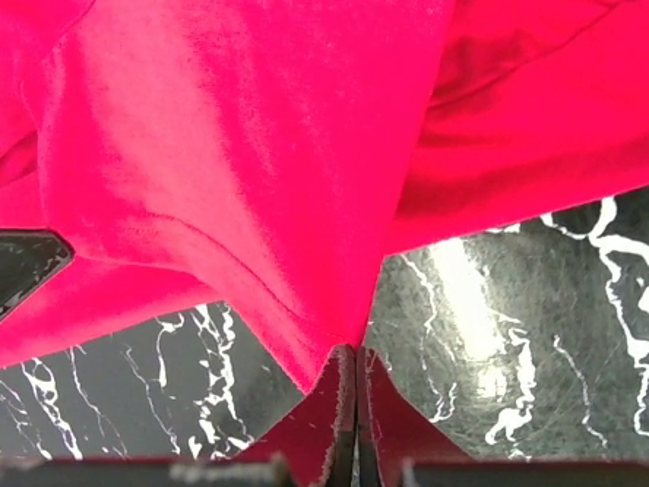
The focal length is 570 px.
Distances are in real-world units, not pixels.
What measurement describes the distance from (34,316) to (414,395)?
0.726 feet

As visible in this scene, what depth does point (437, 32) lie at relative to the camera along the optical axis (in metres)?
0.17

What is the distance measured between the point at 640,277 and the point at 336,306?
10.0 centimetres

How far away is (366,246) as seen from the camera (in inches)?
7.21

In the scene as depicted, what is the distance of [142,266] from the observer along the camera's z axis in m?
0.27

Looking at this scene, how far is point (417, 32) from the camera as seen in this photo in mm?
172

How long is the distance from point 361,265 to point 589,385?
96 millimetres

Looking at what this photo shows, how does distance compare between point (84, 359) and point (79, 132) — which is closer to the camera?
point (79, 132)

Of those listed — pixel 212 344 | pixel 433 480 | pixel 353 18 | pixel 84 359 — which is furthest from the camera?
pixel 84 359

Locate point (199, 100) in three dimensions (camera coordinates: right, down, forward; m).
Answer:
(-0.044, -0.050, 0.211)

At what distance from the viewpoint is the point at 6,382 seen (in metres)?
0.38

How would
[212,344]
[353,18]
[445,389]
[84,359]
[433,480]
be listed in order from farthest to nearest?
[84,359] → [212,344] → [445,389] → [353,18] → [433,480]

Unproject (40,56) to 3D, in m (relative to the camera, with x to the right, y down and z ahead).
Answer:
(-0.117, -0.077, 0.249)

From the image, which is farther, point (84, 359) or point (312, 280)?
point (84, 359)

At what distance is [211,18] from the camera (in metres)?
0.20

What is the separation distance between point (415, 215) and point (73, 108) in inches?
5.72

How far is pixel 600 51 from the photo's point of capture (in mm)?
158

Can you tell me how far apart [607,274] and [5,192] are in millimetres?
283

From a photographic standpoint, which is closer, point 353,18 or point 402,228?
point 353,18

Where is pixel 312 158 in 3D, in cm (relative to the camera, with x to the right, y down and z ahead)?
(-0.4, -2.8, 19.3)

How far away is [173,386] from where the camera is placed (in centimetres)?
30.3

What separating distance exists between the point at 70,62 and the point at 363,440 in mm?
211

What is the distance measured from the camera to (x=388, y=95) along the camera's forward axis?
17.9 centimetres
